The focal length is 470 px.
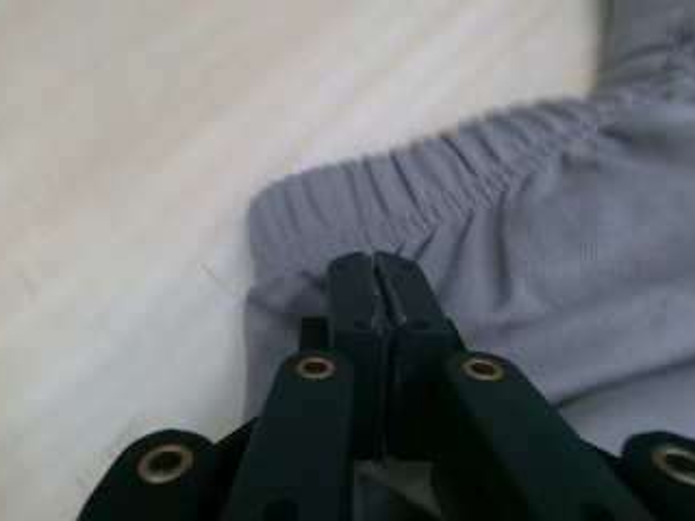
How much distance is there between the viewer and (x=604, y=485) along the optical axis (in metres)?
0.05

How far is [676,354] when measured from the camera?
10.0 centimetres

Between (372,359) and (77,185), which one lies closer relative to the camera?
(372,359)

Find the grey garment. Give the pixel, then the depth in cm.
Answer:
(574,250), 11.0 cm

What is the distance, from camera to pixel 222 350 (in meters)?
0.12

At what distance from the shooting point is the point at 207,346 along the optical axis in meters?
0.12

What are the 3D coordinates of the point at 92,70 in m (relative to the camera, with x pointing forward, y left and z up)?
(0.156, 0.088, 0.065)

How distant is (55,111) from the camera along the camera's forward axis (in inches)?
5.90

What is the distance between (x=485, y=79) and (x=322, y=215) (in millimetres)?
77

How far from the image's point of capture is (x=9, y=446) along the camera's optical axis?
111mm

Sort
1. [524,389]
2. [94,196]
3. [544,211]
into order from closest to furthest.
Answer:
1. [524,389]
2. [544,211]
3. [94,196]

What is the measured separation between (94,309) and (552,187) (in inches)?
4.91

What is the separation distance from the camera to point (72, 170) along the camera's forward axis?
141 millimetres

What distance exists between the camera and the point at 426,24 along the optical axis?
0.523 feet

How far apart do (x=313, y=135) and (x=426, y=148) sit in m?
0.04

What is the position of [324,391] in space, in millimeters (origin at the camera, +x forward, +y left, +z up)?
(66, 3, -18)

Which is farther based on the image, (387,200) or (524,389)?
(387,200)

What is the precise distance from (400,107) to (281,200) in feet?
0.18
